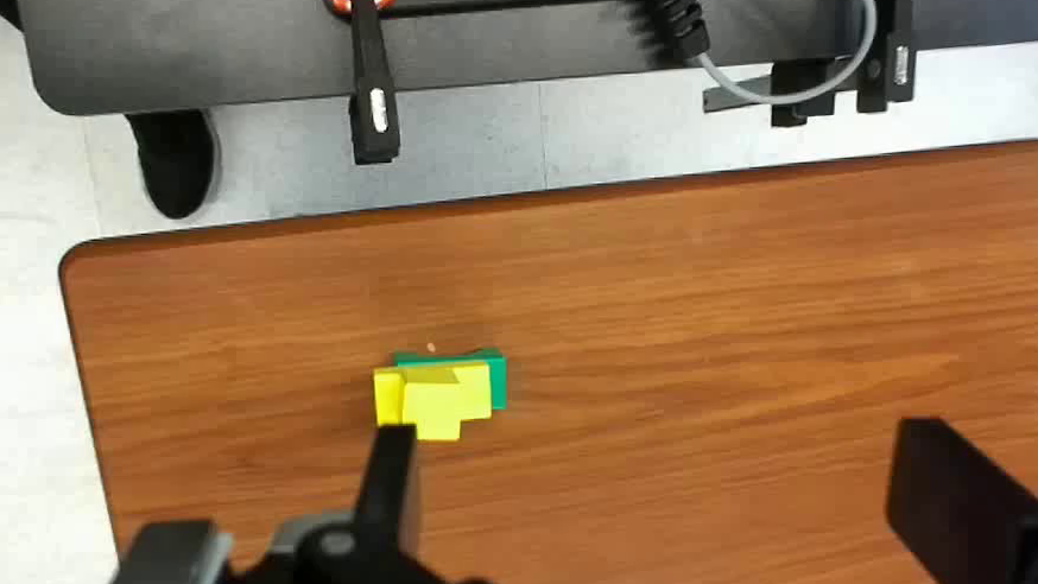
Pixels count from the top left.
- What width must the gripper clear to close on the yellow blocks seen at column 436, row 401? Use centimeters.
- 4.0 cm or so.
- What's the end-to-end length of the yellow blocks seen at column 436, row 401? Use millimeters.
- Best guess, 64 mm.
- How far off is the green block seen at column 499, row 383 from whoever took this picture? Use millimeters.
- The depth is 491 mm.
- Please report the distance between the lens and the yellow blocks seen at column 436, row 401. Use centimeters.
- Roughly 45.5 cm from the viewpoint.
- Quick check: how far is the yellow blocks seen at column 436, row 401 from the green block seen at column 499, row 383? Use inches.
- Best guess: 1.9 in.
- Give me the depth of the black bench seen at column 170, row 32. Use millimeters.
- 453 mm.
